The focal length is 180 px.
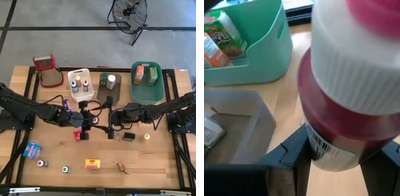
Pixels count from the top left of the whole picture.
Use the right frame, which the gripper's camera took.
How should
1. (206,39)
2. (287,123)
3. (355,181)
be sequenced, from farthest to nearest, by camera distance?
(206,39) → (287,123) → (355,181)

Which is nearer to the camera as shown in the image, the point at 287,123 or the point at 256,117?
the point at 256,117

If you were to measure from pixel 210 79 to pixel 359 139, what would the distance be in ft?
1.53

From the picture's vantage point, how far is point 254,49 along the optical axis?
33.7 cm

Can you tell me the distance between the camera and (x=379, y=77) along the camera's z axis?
3.2cm

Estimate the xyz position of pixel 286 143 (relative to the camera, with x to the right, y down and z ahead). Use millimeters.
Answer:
(-6, 19, 77)

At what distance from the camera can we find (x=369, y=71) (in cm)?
3.2

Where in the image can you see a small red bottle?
(370, 86)

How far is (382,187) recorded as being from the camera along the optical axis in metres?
0.07

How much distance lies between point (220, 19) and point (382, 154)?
0.48m

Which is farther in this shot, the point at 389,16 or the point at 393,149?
the point at 393,149

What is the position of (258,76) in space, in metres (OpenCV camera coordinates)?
(-0.097, -0.048, 0.407)

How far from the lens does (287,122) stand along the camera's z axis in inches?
13.84

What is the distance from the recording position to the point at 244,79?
1.392 feet

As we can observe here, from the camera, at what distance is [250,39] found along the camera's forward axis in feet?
1.72

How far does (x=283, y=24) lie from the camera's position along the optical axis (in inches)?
15.93

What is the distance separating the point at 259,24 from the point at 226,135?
294mm

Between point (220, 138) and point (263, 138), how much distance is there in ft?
0.38
